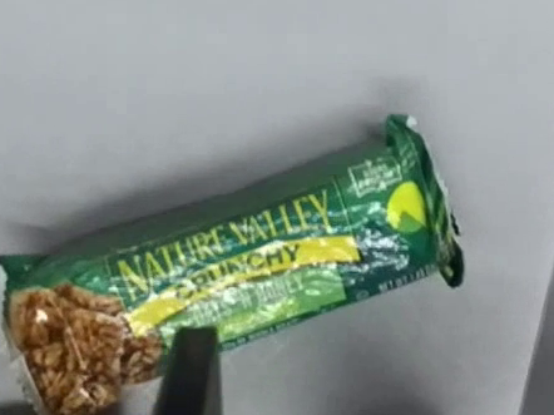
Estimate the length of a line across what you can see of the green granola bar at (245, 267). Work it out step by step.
Physical size: about 12.7 cm
Edge pixels: (14, 351), (446, 195)
Size in pixels = sqrt((446 - 14)^2 + (351 - 195)^2) = 459 px
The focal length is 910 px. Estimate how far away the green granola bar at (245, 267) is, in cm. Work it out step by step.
Depth = focal length * physical size / size in pixels = 910 * 12.7 / 459 = 25.2 cm
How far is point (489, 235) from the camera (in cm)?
28.4
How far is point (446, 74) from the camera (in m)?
0.265
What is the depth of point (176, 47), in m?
0.252
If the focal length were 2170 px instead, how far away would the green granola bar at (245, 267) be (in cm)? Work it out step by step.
Depth = focal length * physical size / size in pixels = 2170 * 12.7 / 459 = 60.0 cm
